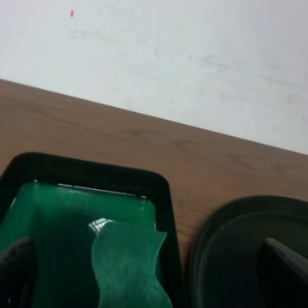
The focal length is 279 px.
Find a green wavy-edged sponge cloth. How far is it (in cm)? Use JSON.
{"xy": [127, 265], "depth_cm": 24.8}
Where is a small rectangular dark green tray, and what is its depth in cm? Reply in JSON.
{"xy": [166, 201], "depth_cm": 33.4}
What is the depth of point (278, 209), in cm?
40.4
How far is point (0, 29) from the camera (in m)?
0.56
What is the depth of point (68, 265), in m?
0.27
